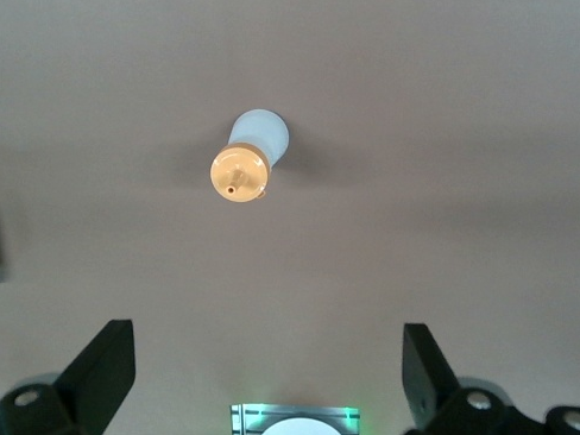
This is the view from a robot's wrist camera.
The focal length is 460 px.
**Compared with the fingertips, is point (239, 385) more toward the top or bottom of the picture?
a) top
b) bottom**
b

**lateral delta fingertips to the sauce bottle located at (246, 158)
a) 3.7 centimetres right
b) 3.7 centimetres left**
b

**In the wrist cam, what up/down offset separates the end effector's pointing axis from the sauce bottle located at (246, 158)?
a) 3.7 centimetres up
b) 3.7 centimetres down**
a

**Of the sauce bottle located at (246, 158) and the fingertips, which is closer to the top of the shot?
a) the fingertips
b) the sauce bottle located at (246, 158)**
b

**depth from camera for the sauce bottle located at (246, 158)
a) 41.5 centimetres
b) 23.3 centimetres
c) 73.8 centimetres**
a

